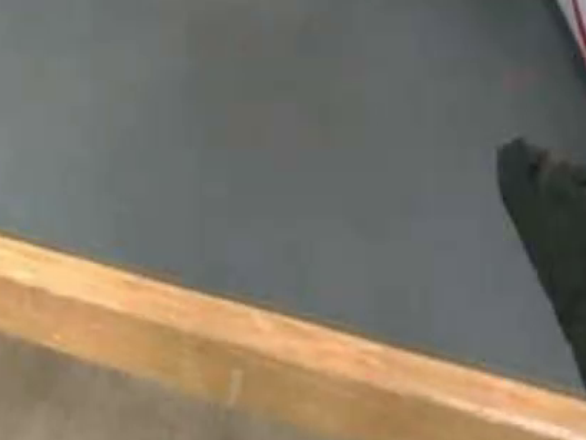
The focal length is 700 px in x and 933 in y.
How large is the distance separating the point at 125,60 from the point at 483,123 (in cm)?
15.2

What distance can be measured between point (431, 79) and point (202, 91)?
0.101 meters

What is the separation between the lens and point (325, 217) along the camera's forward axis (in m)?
0.260

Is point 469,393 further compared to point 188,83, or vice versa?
point 188,83

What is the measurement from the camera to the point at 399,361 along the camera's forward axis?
22.6cm

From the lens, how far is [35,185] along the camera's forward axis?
24.5cm

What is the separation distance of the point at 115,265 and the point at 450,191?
127 millimetres

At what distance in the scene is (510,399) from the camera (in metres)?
0.223

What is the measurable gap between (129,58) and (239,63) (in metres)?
0.049

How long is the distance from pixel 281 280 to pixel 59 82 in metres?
0.118

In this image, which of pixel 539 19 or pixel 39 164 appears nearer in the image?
pixel 39 164

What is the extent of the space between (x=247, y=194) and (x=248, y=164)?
0.013 metres

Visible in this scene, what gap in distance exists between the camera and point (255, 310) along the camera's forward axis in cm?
23.1

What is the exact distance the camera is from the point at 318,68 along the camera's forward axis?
0.313m

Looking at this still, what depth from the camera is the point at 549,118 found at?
1.017 feet

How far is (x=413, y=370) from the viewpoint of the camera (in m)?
0.225

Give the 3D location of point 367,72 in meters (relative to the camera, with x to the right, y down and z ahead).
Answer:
(0.031, -0.049, 0.315)

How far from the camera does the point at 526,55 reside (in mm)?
339

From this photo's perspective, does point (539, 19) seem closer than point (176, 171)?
No

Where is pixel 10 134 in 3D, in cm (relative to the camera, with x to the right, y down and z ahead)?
(-11.1, -2.5, 25.9)

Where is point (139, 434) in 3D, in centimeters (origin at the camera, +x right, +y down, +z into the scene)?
(-24.0, 25.0, 106.8)
